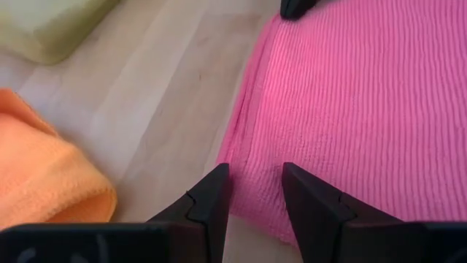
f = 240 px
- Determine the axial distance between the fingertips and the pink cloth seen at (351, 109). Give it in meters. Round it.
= 0.02
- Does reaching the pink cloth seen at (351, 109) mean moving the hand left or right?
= right
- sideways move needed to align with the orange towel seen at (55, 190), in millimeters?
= left: 92
